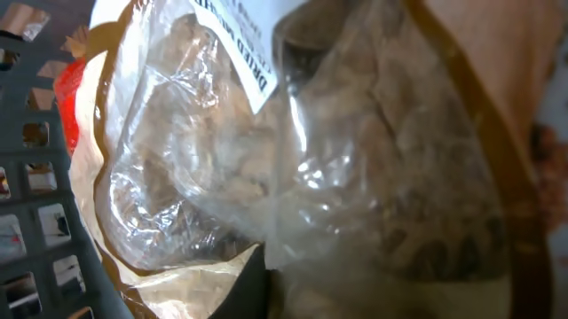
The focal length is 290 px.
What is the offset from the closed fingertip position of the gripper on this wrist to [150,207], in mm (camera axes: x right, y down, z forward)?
(-48, -16, 10)

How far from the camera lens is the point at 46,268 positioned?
0.177m

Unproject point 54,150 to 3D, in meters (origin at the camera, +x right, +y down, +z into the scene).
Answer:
(-0.153, -0.007, 0.190)

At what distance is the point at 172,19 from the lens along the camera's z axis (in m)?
0.097

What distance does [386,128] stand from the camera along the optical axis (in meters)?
0.070

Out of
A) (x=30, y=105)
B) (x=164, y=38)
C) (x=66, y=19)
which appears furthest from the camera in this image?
(x=30, y=105)

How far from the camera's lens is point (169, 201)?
0.337 ft

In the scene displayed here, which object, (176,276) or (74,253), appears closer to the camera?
(176,276)

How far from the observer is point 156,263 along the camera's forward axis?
4.16 inches

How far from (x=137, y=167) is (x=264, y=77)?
61 mm

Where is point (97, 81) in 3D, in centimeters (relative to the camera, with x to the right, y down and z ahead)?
(-7.5, -3.1, 11.4)

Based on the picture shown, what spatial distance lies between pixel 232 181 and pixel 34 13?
112mm

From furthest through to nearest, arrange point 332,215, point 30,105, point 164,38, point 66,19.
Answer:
1. point 30,105
2. point 66,19
3. point 164,38
4. point 332,215

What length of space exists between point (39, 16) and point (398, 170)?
15.2cm

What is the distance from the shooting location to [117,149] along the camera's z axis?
0.357ft

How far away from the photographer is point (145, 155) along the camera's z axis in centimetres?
10.5

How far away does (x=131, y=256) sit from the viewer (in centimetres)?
11.0

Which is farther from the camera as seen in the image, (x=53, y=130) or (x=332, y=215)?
(x=53, y=130)

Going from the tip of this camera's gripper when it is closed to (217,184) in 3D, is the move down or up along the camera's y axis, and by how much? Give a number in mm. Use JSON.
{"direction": "up", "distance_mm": 26}

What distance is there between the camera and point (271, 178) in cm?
8.4

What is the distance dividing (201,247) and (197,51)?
0.217ft

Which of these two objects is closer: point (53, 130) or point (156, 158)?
point (156, 158)

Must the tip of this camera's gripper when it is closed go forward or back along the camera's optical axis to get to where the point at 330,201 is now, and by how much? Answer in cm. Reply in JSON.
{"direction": "back", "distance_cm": 2.2}

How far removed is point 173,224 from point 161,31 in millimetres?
68

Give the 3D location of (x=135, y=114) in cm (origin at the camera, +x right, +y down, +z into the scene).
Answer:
(-5.5, -1.7, 10.5)

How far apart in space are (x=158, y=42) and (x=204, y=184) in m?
0.053

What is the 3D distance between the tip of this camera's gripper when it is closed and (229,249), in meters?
0.018
